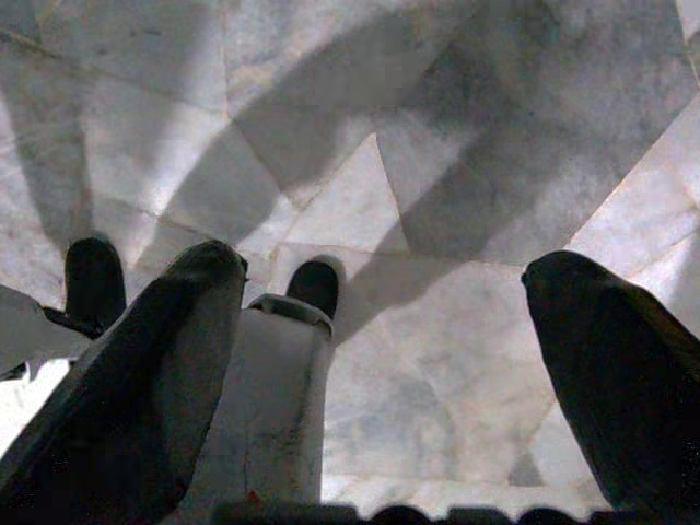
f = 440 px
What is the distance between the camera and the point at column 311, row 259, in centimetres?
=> 59.9 cm
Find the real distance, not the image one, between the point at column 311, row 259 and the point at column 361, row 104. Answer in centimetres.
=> 21.7 cm
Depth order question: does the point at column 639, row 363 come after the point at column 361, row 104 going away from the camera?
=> Nope
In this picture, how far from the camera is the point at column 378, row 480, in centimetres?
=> 62.9 cm
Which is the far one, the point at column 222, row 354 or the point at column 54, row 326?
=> The point at column 54, row 326
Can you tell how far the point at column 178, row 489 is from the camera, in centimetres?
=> 7.2 cm
